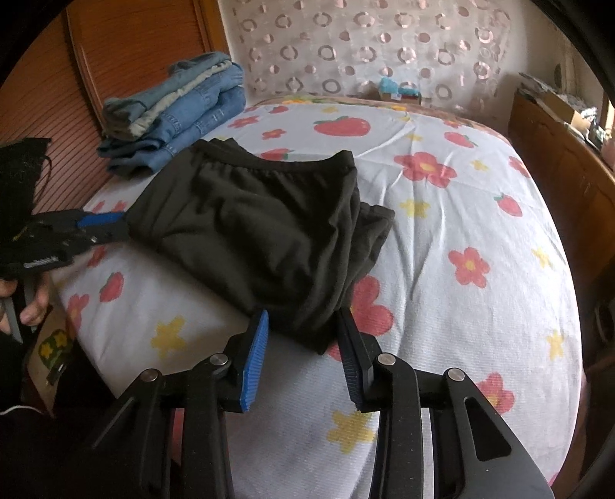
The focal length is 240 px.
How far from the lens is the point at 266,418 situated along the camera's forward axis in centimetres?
9.9

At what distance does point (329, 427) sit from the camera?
0.093 meters

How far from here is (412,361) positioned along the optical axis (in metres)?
0.107

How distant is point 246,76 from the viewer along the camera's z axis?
172.3cm

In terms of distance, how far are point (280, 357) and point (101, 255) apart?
235 mm

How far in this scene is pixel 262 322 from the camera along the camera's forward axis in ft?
0.337

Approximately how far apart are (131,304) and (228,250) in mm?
99

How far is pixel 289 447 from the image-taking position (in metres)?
0.088

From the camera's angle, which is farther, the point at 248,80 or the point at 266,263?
the point at 248,80

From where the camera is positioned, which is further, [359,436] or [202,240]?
[202,240]

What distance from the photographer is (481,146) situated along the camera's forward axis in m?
0.236

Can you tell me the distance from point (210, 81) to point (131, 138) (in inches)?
6.29

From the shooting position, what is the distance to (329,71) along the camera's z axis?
1522 mm

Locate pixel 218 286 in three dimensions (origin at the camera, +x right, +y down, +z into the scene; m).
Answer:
(-0.051, 0.020, 0.141)

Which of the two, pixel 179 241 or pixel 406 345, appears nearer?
pixel 406 345

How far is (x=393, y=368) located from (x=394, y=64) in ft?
6.817

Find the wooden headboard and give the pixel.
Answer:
[126, 57]

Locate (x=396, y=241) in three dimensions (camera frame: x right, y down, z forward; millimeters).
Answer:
(67, -9, 158)
